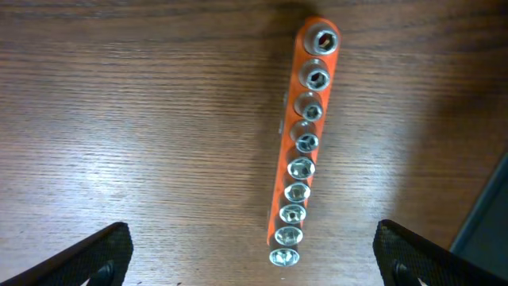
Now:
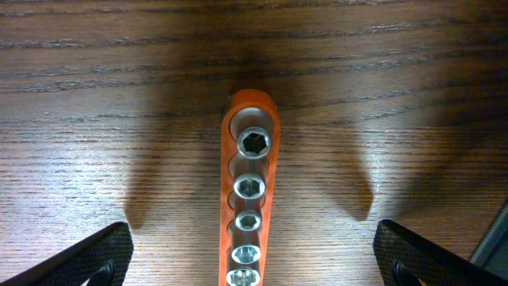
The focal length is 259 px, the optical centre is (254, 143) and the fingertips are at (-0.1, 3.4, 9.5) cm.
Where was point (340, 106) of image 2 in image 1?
[383, 32]
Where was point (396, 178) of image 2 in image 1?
[424, 99]
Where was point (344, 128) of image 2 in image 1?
[384, 52]
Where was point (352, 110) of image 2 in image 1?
[392, 36]
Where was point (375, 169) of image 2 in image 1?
[408, 90]
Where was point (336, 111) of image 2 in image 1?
[379, 36]
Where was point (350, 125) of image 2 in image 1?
[389, 50]
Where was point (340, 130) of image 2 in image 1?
[381, 54]
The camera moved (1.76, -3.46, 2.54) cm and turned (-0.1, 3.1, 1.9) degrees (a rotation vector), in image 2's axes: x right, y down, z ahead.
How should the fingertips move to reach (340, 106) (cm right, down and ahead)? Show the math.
Match in image 1: (383, 32)
Lens distortion: small
With the camera's turn undone = (383, 32) rotated by (0.1, -3.1, -1.9) degrees = (362, 30)
Disparity in y = 30 - 106 = -76 px
Pixels from centre = 30 - 143 = -113 px
Depth = (focal length × move down - pixels from centre × move ahead) / disparity = (259 × (-3.46) - (-113) × 2.54) / (-76) = (-896.14 - (-287.02)) / (-76) = -609.12 / (-76) = 8.0 cm
Right of the camera = (x - centre x) × depth / focal length = (340 - 254) × 8.0 / 259 = 2.7 cm
Down from the camera = (y - centre y) × depth / focal length = (106 - 143) × 8.0 / 259 = -1.1 cm
From the fingertips = (right, down, depth) - fingertips = (2.7, -1.1, 8.0) - (-0.1, 3.4, 9.5) = (2.8, -4.5, -1.5) cm
Between the fingers? no
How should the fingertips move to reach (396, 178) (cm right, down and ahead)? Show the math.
Match in image 1: (424, 99)
Lens distortion: small
With the camera's turn undone = (424, 99) rotated by (0.1, -3.1, -1.9) degrees = (403, 95)
Disparity in y = 95 - 178 = -83 px
Pixels from centre = 95 - 143 = -48 px
Depth = (focal length × move down - pixels from centre × move ahead) / disparity = (259 × (-3.46) - (-48) × 2.54) / (-83) = (-896.14 - (-121.92)) / (-83) = -774.22 / (-83) = 9.3 cm
Right of the camera = (x - centre x) × depth / focal length = (396 - 254) × 9.3 / 259 = 5.1 cm
Down from the camera = (y - centre y) × depth / focal length = (178 - 143) × 9.3 / 259 = 1.3 cm
From the fingertips = (right, down, depth) - fingertips = (5.1, 1.3, 9.3) - (-0.1, 3.4, 9.5) = (5.2, -2.1, -0.2) cm
Between the fingers? no
